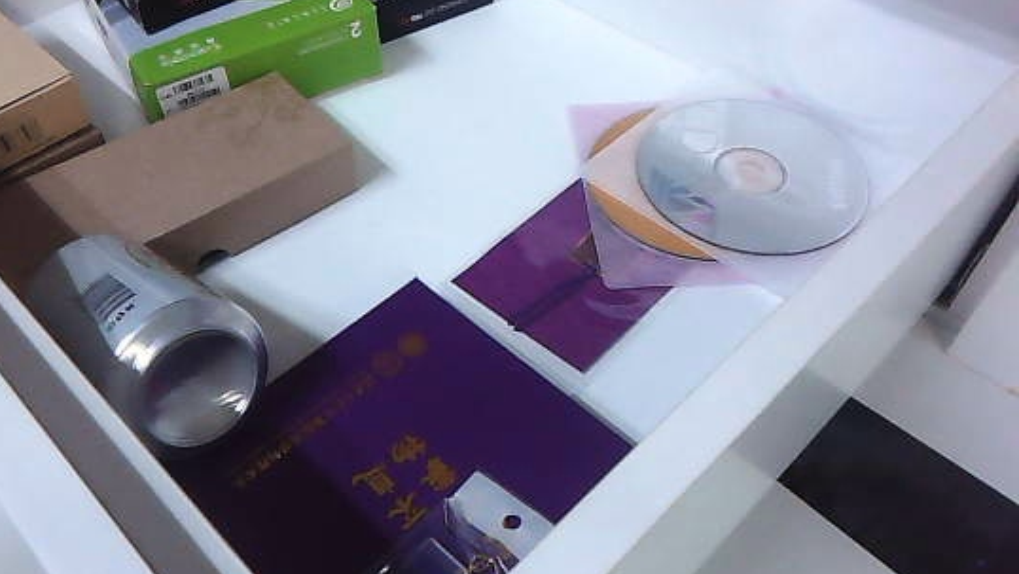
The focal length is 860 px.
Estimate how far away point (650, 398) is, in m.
0.38
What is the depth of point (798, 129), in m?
0.46
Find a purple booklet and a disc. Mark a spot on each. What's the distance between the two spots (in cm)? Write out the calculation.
Purple booklet: at (351, 448), depth ≈ 33.9 cm
Disc: at (750, 177), depth ≈ 45.8 cm
Offset across the image ≈ 23.6 cm
Depth offset = 45.8 - 33.9 = 11.9 cm
Total distance = √(offset across the image² + depth offset²) = √(23.6² + 11.9²) = 26.4 cm
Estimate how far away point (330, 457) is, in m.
0.34
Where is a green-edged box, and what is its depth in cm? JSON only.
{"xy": [309, 29], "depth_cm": 48.8}
